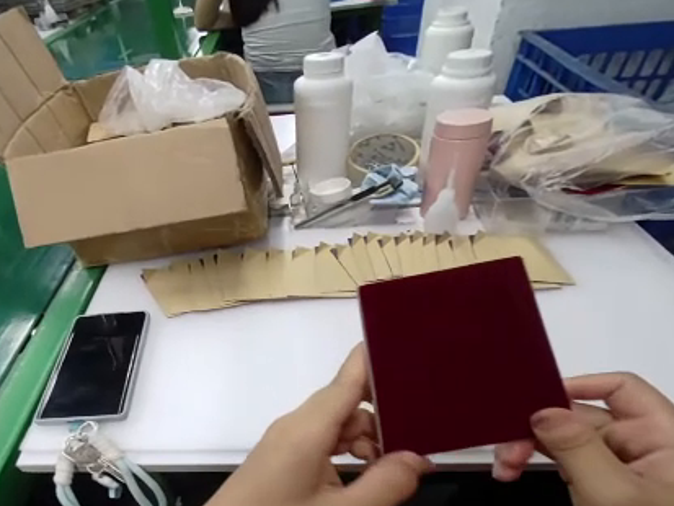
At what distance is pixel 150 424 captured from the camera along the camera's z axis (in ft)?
1.19

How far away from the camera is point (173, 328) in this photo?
468mm

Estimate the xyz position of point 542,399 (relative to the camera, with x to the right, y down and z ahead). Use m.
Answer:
(0.091, 0.088, 0.243)

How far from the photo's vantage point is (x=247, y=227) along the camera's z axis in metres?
0.58

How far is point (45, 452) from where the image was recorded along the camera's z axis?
33.5 cm

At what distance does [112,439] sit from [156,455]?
3.8cm

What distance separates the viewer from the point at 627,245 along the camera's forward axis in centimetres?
61.4

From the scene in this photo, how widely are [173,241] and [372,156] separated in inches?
13.30

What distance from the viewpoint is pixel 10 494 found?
0.32m

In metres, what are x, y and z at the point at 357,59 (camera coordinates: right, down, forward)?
(0.014, -0.323, 0.801)

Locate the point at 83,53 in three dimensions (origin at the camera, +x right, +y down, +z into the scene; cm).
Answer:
(-109.7, -110.6, 238.7)

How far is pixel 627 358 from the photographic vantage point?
1.334 feet

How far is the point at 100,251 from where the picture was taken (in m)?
0.57

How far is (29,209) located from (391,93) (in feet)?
1.64

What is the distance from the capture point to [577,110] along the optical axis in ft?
2.39

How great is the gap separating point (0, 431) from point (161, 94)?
51.0 cm
